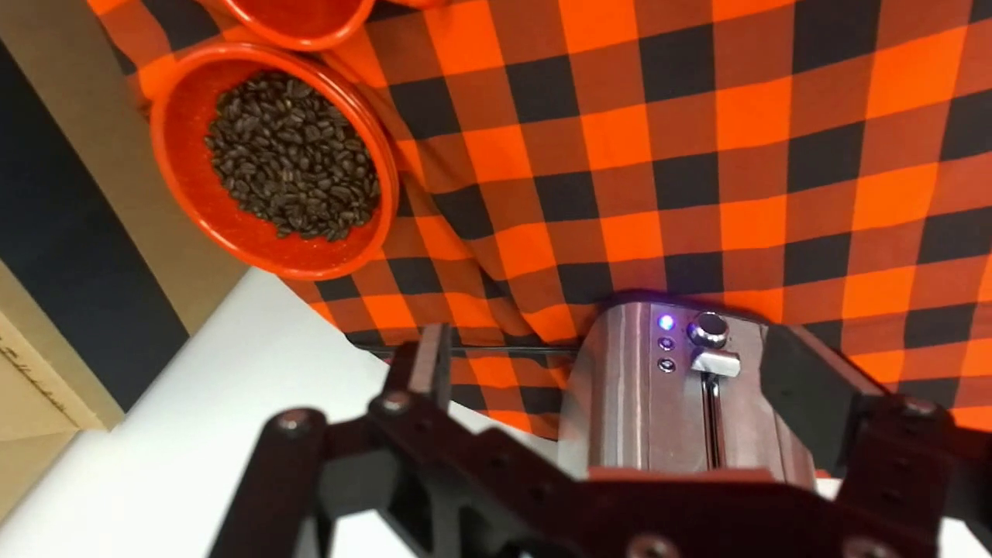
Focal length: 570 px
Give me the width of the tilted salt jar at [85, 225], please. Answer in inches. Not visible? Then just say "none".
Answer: none
